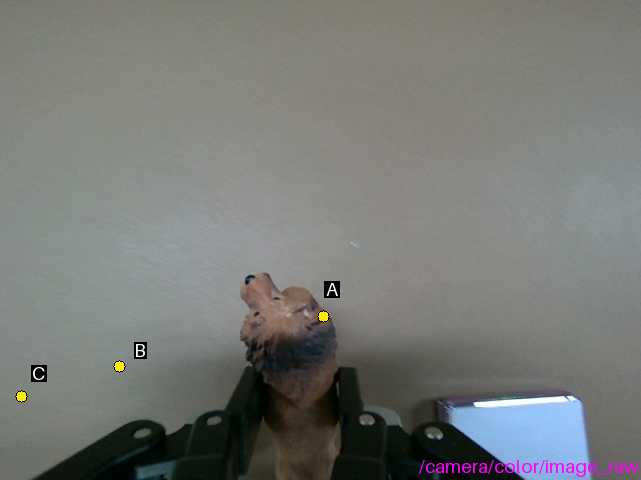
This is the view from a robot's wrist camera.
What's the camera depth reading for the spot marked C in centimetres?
18.2
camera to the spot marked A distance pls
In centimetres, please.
13.7
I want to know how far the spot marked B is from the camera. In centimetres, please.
18.9
